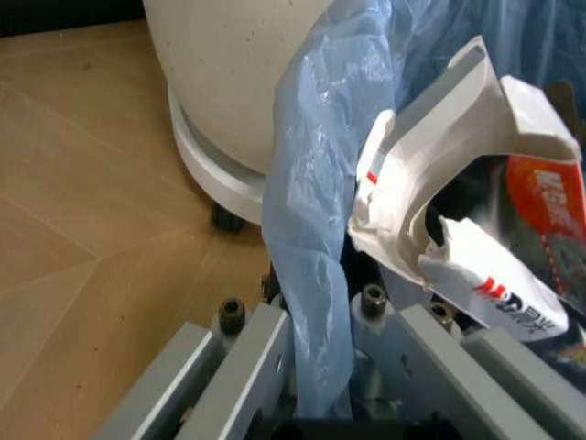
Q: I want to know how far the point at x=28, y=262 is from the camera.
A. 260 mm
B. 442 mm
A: B.
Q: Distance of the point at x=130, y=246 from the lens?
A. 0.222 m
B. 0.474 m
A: B.
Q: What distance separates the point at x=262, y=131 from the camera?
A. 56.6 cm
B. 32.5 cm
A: B.
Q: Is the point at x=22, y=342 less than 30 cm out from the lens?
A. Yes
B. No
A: B.
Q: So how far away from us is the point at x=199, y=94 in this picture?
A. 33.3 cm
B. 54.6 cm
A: A.
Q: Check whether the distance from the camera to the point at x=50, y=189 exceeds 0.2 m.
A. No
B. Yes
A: B.
